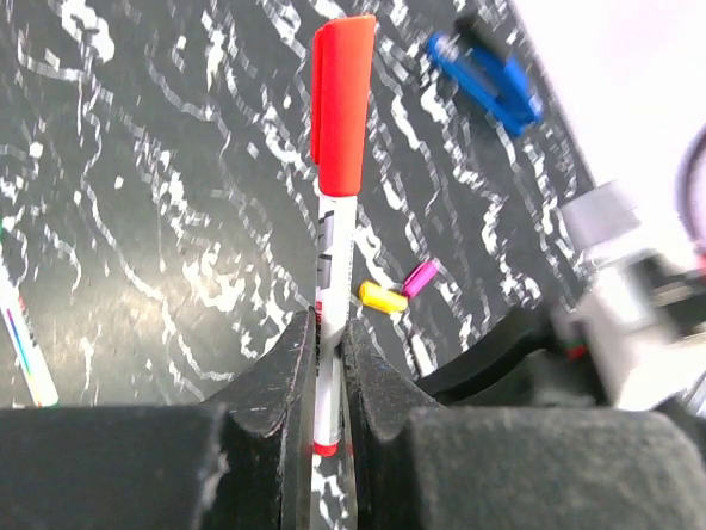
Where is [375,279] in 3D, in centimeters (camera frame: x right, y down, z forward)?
(1.8, 1.2, 39.1)

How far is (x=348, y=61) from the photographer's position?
10.3cm

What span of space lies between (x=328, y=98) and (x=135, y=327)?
22.8 cm

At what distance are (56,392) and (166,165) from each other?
0.158 metres

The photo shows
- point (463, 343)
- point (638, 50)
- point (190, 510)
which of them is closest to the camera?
point (190, 510)

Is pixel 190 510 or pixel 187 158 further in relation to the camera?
pixel 187 158

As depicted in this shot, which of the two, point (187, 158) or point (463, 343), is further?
point (463, 343)

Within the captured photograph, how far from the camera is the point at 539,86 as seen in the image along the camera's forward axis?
0.611 m

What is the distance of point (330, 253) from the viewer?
0.128 metres

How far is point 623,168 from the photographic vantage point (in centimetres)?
63.8

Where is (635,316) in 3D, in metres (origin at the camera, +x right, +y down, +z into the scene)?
(0.092, 0.017, 0.155)

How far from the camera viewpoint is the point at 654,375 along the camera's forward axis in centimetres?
15.8

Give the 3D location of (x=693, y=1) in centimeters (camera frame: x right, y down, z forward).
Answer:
(37.7, -29.1, 53.3)

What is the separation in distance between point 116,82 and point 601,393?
13.12 inches

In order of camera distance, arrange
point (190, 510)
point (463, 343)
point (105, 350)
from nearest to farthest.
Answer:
point (190, 510)
point (105, 350)
point (463, 343)

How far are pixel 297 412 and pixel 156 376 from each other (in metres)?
0.223

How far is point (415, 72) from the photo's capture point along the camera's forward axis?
48.3cm

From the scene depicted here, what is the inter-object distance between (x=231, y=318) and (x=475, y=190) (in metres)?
0.294

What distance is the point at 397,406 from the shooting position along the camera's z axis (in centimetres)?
8.0

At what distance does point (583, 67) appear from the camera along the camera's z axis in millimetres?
626

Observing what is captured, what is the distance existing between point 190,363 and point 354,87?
23.8 cm

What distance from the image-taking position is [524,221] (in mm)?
522

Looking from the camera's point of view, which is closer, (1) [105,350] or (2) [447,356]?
(1) [105,350]
